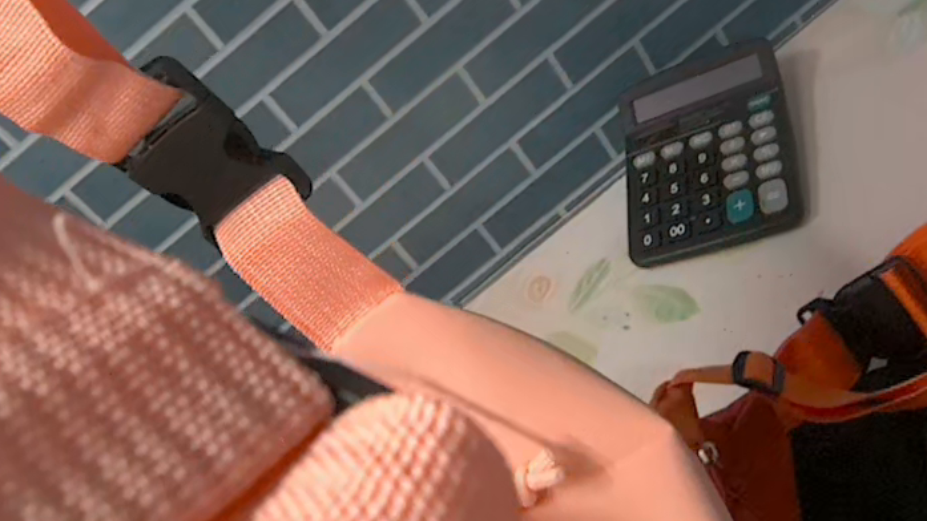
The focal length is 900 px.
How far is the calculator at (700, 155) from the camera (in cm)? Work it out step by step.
Actual span ≈ 11.5 cm
Edge pixels: (626, 174), (793, 132)
Span in pixels = sqrt((793 - 626)^2 + (174 - 132)^2) = 172 px
Depth = focal length * actual span / span in pixels = 900 * 11.5 / 172 = 60.2 cm
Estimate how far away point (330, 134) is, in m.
0.688
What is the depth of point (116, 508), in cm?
7.6
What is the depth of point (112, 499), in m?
0.076
